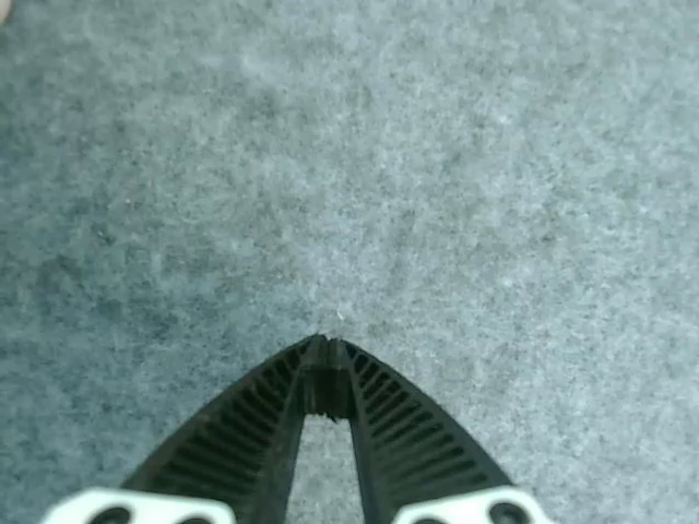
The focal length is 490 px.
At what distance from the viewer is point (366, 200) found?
0.140 meters

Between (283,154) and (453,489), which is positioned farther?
(283,154)

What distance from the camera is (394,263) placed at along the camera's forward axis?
5.51 inches

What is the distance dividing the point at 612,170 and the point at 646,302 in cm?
4.1

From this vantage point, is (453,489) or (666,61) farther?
(666,61)

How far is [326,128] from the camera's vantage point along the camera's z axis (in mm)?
141

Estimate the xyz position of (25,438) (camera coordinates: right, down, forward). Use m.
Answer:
(-0.085, 0.045, 0.125)

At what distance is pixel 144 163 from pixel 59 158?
22 millimetres

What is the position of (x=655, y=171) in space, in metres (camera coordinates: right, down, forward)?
(0.091, -0.028, 0.153)

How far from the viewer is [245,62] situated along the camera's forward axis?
13.9cm

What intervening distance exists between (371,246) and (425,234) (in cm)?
1.6

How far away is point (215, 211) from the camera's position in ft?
0.442

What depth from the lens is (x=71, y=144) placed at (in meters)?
0.132

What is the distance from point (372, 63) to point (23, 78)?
95 mm

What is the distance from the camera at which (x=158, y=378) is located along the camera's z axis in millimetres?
130

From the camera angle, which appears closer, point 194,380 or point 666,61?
point 194,380

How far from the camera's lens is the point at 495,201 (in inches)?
5.72
